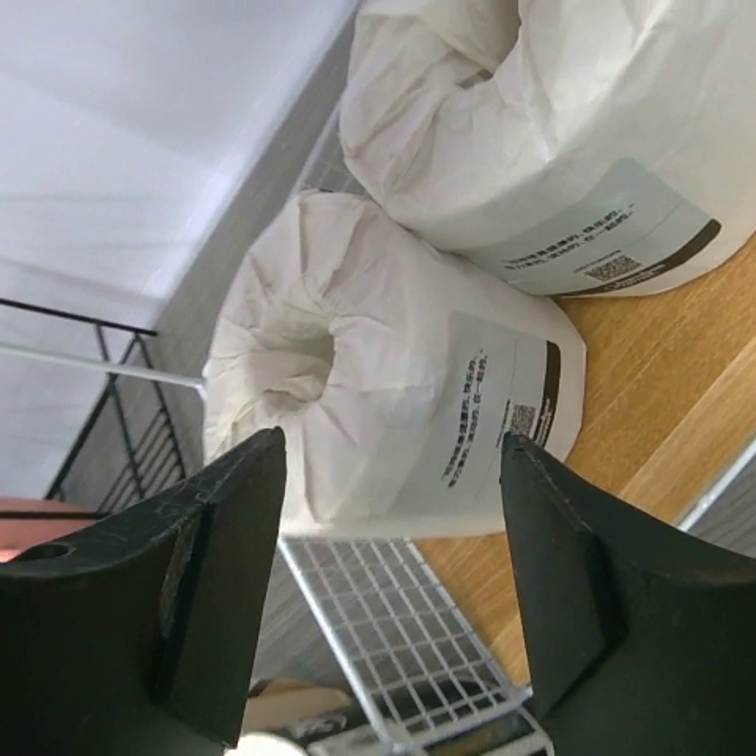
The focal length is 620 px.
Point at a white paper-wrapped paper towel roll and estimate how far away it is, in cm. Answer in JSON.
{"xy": [392, 358], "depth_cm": 16.1}
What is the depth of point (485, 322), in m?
0.18
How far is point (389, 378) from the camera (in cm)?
16.1
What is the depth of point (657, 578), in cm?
6.2
